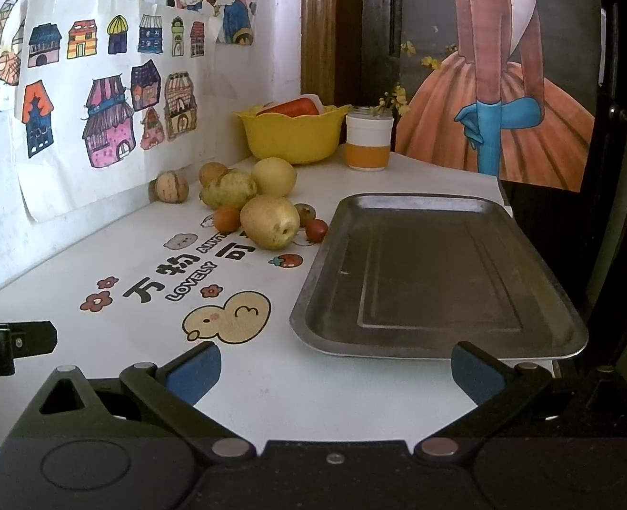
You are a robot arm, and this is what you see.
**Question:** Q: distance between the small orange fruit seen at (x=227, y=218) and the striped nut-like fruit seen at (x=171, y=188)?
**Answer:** 13.7 cm.

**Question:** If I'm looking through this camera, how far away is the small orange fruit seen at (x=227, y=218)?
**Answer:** 37.7 cm.

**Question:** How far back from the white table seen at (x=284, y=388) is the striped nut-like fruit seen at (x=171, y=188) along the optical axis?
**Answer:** 25.8 cm.

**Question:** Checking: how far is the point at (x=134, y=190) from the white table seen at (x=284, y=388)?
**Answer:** 37.5 cm.

